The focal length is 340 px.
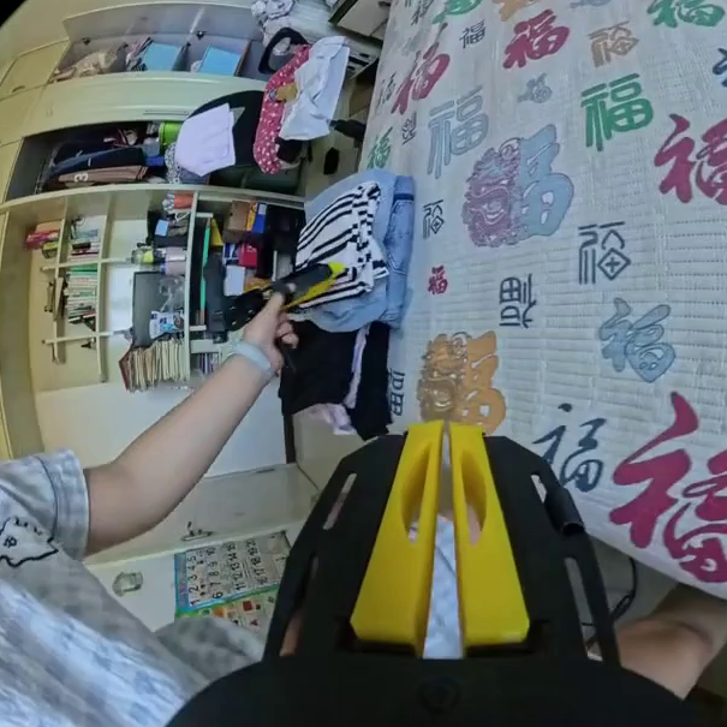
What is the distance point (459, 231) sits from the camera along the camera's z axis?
1.550 feet

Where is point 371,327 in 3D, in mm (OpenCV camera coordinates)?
(14, -67, 634)

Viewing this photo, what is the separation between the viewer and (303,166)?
2255 mm

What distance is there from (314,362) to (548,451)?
1.490 ft

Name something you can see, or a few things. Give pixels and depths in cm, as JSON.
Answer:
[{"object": "striped shirt", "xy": [343, 236], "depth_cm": 56.1}]

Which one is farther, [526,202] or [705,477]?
[526,202]

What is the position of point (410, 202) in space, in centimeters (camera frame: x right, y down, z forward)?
(7.0, -28.6, 57.2)

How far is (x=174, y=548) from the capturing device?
1.701 meters

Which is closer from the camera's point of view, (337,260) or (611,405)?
(611,405)

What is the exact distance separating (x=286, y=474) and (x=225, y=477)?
533 mm

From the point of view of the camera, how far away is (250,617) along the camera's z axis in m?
1.211

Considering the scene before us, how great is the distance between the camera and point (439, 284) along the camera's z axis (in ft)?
1.686

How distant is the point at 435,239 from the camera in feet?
1.715

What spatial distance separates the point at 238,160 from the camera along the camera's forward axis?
4.404 ft

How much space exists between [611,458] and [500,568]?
0.969 ft

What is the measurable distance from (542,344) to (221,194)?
7.050 ft

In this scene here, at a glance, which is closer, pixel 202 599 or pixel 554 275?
pixel 554 275

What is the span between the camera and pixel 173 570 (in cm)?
151.8
